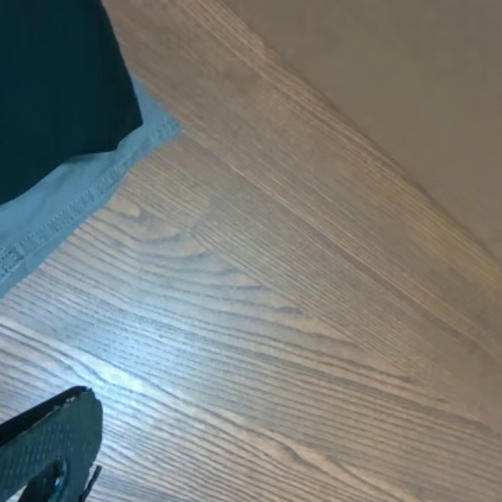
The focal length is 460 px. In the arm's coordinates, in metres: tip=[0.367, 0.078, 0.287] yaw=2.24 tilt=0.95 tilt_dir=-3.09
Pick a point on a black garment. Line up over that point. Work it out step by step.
Black garment: pixel (2, 89)
Where the gripper would land: (51, 385)
Error right in the image ≈ -0.064 m
Error up in the image ≈ 0.136 m
Image right, in the arm's axes = (cos(yaw), sin(yaw)) = (cos(2.24), sin(2.24)) = (-0.620, 0.784)
Image up, in the arm's axes = (-sin(yaw), cos(yaw)) = (-0.784, -0.620)
Move = error right × image right + error up × image up = -0.064 × (-0.620, 0.784) + 0.136 × (-0.784, -0.620) = (-0.067, -0.134) m
Goal = tip + move = (0.367, 0.078) + (-0.067, -0.134) = (0.300, -0.056) m
Distance to move = √((-0.067)² + (-0.134)²) = 0.150 m
Already lined up (within 0.02 m)? 0.150 ≥ 0.02, so no
